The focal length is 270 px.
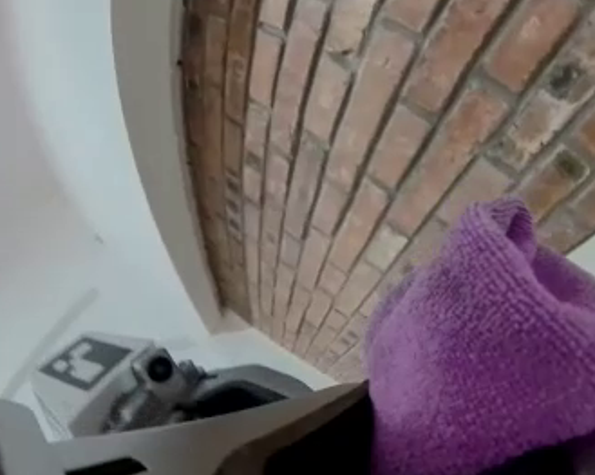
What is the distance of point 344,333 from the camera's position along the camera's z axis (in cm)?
76.3

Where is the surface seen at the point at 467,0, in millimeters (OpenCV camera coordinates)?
(136, -231, 177)

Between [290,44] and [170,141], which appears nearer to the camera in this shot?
[290,44]

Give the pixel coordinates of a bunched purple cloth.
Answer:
[492,349]

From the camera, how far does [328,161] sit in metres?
0.415

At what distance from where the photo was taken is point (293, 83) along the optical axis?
37.2 cm

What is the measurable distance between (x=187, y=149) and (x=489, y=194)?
0.649 metres

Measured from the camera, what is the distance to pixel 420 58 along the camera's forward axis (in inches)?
9.50

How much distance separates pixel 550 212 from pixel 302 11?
39.4 centimetres

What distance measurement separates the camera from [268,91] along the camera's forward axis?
0.410 m

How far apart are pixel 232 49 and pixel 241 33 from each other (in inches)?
1.36

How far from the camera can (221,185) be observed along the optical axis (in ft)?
2.175

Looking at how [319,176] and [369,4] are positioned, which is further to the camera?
[319,176]

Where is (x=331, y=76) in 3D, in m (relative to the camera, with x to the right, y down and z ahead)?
(0.032, -0.206, 0.327)

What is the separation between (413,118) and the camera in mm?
286

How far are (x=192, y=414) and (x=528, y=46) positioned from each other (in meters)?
0.396

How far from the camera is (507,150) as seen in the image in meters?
0.229

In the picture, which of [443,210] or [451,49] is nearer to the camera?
[451,49]
